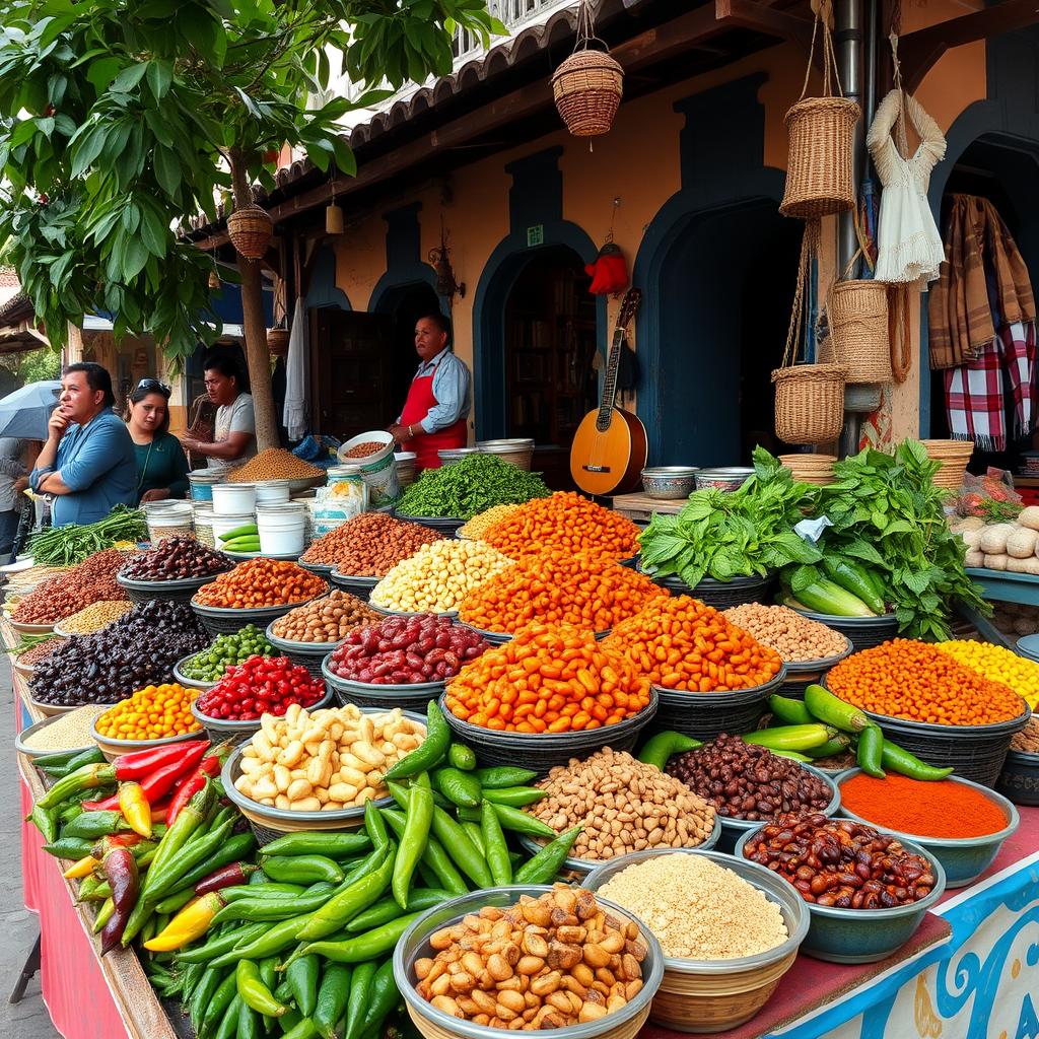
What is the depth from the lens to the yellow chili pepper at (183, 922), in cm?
176.5
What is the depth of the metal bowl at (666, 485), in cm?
469.5
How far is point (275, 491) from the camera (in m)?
4.250
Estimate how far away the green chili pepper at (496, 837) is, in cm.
180.4
